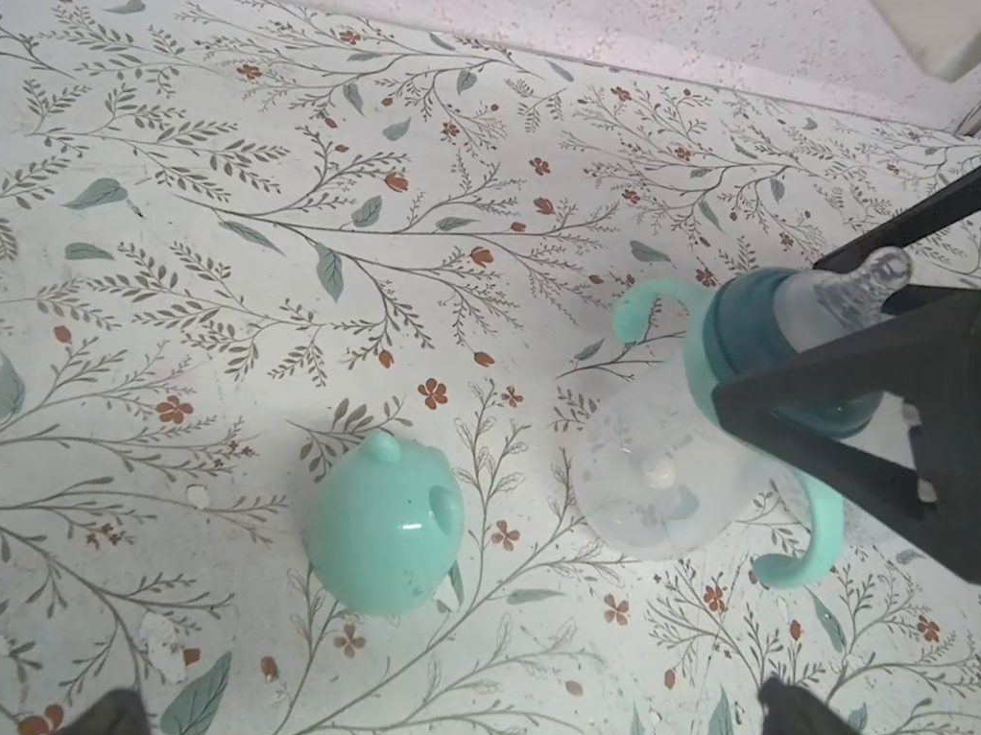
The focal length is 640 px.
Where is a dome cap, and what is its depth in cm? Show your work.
Location: (384, 523)
Edges: (321, 480), (451, 568)
Apparent size = sqrt((451 - 321)**2 + (568 - 480)**2) = 157 px
True size ~ 6.2 cm
Distance from the camera = focal length * true size / apparent size = 640 * 6.2 / 157 = 25.3 cm
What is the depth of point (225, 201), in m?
0.366
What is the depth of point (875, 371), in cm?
16.3
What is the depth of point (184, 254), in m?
0.340
